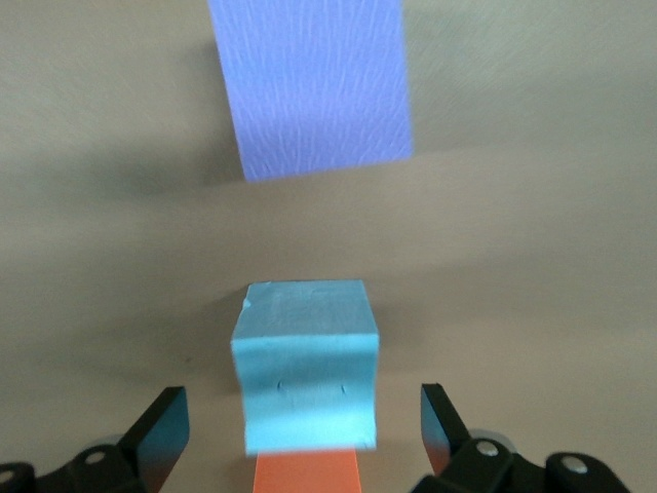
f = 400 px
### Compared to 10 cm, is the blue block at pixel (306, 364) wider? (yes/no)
no

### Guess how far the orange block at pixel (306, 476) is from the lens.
23.3 cm

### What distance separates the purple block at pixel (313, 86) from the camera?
11.9 cm

